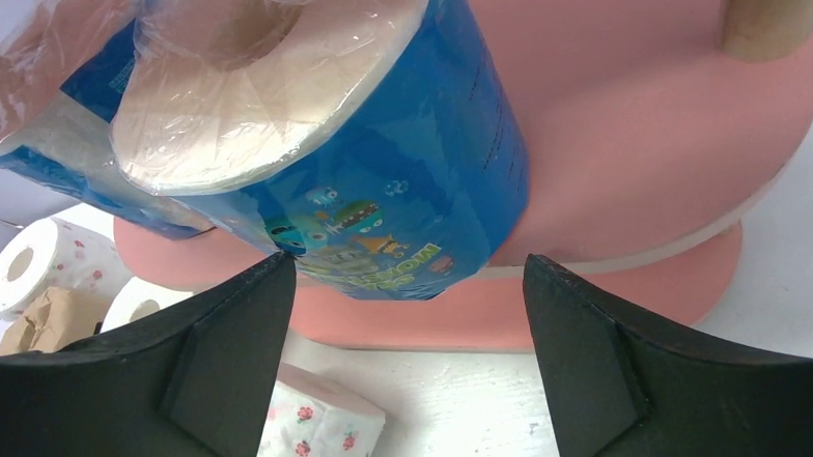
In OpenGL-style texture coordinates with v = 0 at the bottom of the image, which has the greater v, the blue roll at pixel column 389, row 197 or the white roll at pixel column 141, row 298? the blue roll
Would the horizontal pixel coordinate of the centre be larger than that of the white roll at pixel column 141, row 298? yes
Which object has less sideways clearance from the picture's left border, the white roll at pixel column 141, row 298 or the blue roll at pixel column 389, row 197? the white roll
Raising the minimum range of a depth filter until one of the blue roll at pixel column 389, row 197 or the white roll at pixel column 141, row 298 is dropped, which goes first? the blue roll
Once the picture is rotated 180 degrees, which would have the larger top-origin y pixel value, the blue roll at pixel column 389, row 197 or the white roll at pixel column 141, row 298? the blue roll
